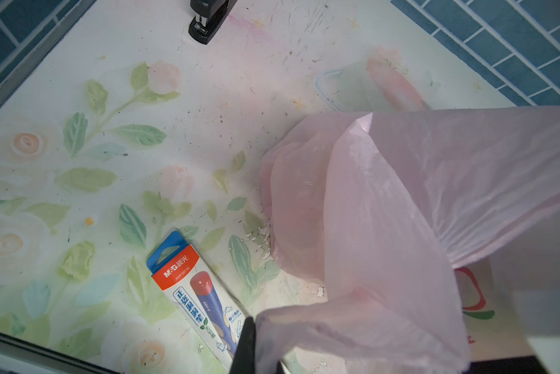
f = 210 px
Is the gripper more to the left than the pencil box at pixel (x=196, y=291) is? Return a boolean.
false
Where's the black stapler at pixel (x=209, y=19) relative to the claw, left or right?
left
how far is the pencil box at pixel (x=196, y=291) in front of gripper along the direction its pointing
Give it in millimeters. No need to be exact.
approx. 101 mm
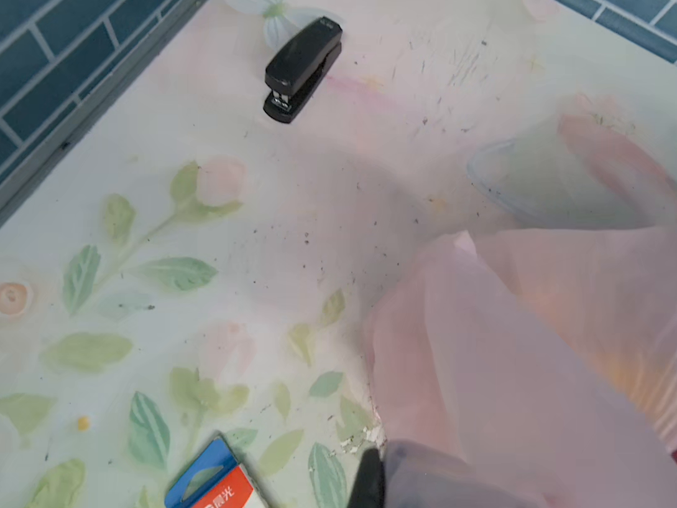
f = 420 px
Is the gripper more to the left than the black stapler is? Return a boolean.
false
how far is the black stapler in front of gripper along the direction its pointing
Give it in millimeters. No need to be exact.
approx. 320 mm
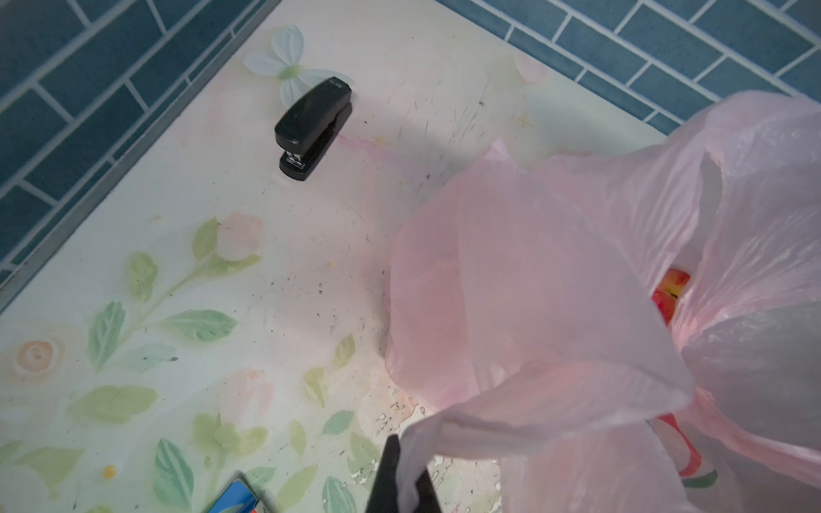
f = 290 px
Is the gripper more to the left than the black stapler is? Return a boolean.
false
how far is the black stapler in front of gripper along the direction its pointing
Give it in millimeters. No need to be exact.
approx. 235 mm
